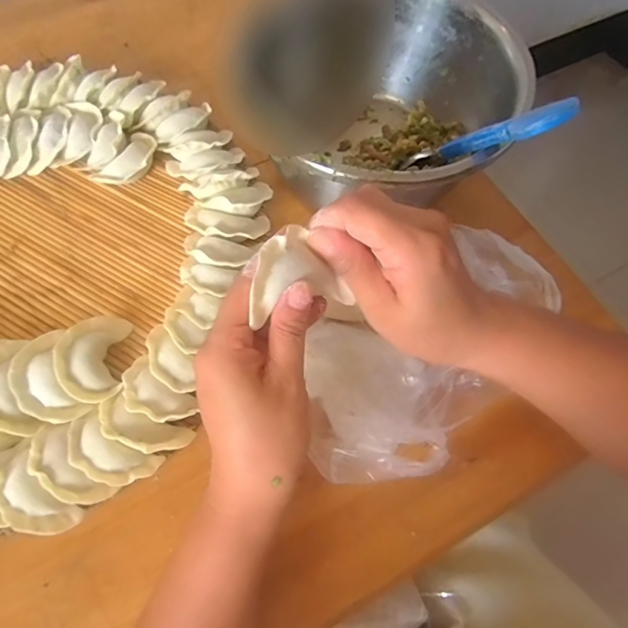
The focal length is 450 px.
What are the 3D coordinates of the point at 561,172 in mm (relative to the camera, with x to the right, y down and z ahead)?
(880, -500, 1650)

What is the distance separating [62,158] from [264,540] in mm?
353

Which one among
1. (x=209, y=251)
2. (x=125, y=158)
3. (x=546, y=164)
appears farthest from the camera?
(x=546, y=164)

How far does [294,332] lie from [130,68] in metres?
0.39

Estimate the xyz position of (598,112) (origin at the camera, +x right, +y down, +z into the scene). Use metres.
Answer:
(0.868, -0.612, 1.434)

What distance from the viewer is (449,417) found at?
0.994 ft

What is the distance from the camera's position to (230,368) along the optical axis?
207mm

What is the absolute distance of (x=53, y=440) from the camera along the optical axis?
0.889 ft

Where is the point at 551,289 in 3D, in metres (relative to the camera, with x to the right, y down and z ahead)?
(0.175, -0.017, 0.337)

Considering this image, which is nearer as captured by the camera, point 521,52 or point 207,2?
point 521,52

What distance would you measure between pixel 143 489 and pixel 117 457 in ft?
0.10

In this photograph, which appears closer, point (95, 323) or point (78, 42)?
point (95, 323)

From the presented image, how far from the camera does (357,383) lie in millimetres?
310

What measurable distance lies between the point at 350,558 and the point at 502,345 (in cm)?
16.2

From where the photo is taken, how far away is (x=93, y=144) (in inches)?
14.74

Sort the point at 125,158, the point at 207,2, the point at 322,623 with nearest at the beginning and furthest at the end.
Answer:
the point at 322,623, the point at 125,158, the point at 207,2

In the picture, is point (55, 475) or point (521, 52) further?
point (521, 52)

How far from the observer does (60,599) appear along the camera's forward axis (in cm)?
25.8

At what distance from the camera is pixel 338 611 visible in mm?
263

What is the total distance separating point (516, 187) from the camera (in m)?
1.77

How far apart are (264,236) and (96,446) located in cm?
19.6

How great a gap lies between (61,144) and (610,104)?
157.0 centimetres

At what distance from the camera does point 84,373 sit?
0.946ft
